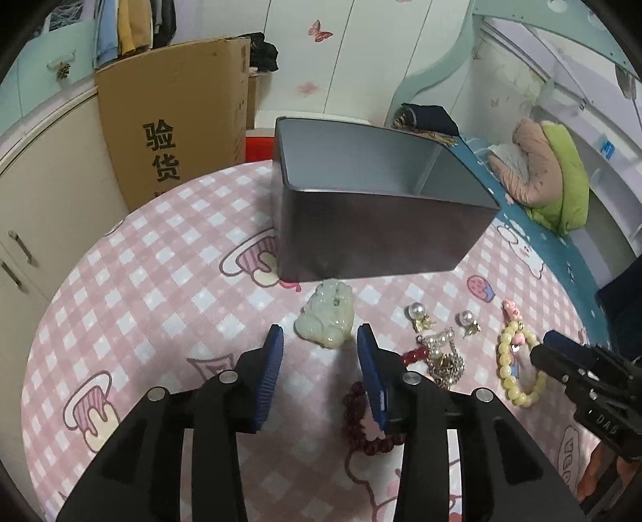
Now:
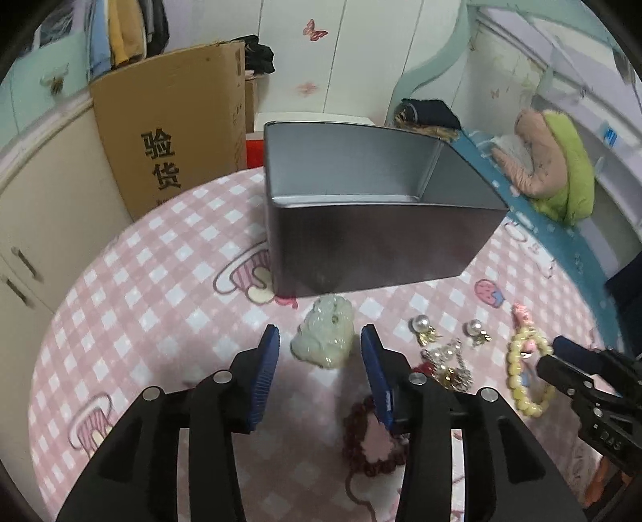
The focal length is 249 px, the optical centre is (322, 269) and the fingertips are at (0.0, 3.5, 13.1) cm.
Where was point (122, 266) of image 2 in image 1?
[128, 246]
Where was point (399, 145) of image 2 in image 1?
[399, 145]
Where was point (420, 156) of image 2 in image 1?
[419, 156]
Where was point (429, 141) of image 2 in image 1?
[428, 143]
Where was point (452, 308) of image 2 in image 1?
[445, 300]
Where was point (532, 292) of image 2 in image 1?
[522, 291]
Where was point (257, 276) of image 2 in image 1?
[263, 260]
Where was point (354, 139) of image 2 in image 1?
[357, 137]
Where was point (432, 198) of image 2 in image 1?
[429, 197]
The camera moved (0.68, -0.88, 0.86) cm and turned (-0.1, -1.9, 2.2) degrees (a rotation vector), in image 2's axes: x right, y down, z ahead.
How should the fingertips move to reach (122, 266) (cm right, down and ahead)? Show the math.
In image 1: (128, 246)
Lens distortion: too large to triangulate
Depth: about 13.9 cm
Right of the camera: about -14.7 cm
Down from the camera: about -0.2 cm
From the fingertips = (right, down, depth) - fingertips = (-14.7, -0.2, 13.9) - (0.0, 3.5, 13.1) = (-14.7, -3.7, 0.8) cm
Between the fingers? no
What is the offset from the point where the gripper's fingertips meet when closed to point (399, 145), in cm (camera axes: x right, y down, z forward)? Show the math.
In image 1: (399, 145)
Lens distortion: too large to triangulate
Depth: about 17.2 cm
Right of the camera: about 6.1 cm
Down from the camera: about -9.7 cm
From the fingertips = (right, down, depth) - fingertips = (6.1, -9.7, 17.2) - (0.0, 3.5, 13.1) = (6.1, -13.2, 4.1) cm
Between the fingers? no
